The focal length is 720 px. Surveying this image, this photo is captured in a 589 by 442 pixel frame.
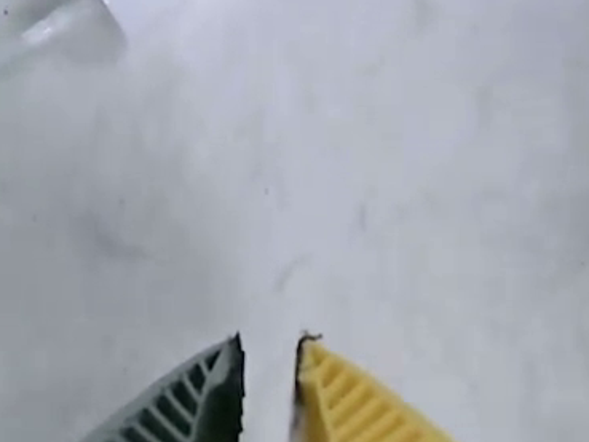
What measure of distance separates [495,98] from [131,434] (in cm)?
13.0

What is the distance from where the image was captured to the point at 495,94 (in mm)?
189

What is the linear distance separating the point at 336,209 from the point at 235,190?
26 millimetres

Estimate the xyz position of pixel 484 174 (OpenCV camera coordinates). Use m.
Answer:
(0.049, -0.012, 0.184)

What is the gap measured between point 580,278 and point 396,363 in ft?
0.168

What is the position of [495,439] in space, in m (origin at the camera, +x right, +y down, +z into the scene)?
(0.048, 0.052, 0.170)

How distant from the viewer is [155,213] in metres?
0.178

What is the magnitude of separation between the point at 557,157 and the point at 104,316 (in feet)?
0.395

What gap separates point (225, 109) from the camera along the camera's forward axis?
185 mm

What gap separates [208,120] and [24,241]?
0.054 metres

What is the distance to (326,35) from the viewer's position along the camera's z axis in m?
0.190

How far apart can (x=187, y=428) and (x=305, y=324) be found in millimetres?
71

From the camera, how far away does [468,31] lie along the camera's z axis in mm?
192

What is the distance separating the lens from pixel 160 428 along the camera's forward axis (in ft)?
0.343

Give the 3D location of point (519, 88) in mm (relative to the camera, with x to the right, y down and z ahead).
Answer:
(59, -34, 189)

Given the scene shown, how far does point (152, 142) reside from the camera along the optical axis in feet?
0.597

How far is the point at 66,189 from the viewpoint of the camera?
179mm

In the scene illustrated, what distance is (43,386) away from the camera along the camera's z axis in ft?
0.551
